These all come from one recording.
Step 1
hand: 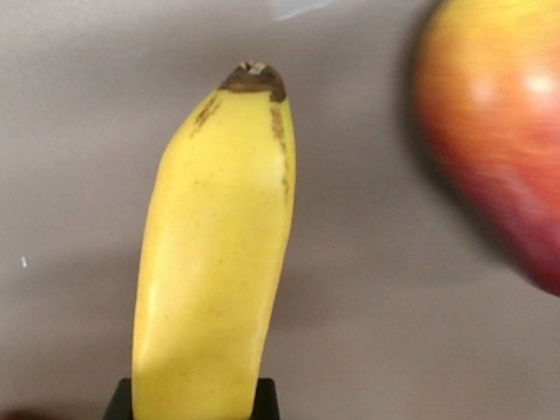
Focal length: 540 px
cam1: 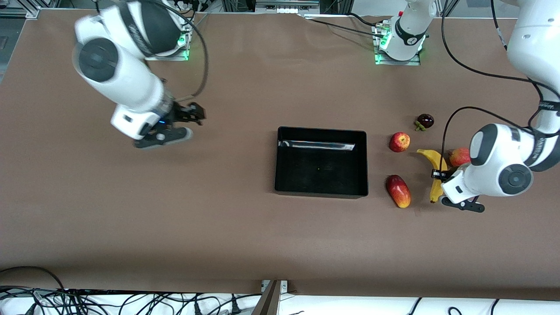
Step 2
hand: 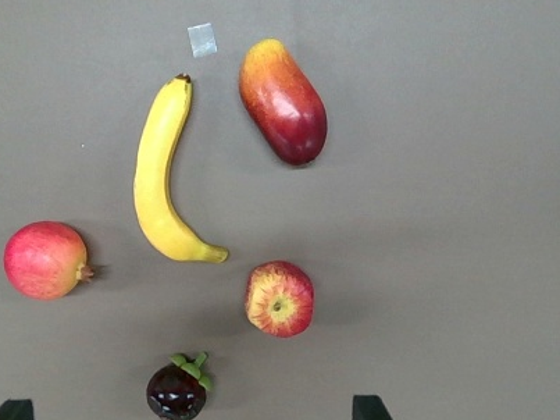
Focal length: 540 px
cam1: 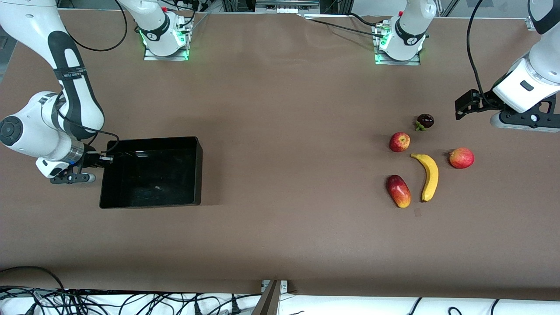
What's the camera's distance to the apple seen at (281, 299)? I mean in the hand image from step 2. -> 50.6 cm.
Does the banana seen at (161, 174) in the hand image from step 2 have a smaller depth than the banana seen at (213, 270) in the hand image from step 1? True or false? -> False.
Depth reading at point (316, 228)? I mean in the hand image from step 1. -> 22.4 cm.
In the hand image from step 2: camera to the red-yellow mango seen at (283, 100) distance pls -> 48.6 cm.
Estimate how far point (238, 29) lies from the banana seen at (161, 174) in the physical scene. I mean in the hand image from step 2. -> 16.1 cm.
